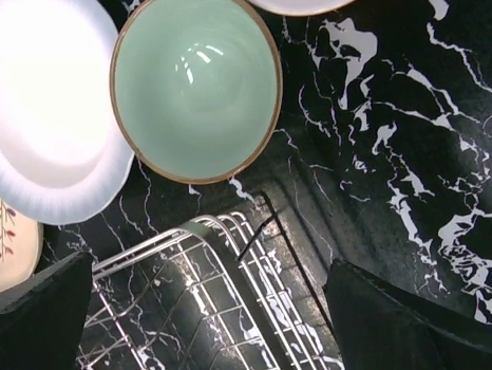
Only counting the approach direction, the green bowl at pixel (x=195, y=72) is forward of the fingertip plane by 16.8 cm.
